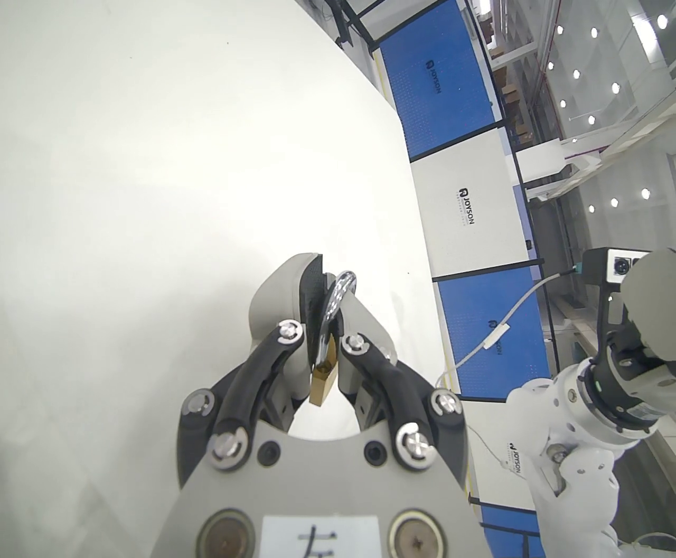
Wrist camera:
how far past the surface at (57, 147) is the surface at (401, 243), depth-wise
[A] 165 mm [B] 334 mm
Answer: B
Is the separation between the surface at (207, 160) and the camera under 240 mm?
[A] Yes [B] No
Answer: A
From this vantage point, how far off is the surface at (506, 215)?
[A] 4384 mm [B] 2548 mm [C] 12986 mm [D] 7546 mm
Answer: B
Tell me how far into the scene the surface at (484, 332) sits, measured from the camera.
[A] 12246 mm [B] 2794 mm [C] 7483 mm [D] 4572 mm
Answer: B
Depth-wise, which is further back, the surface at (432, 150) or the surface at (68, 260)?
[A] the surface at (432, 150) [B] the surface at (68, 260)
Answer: A
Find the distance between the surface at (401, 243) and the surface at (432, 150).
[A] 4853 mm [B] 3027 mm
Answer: B
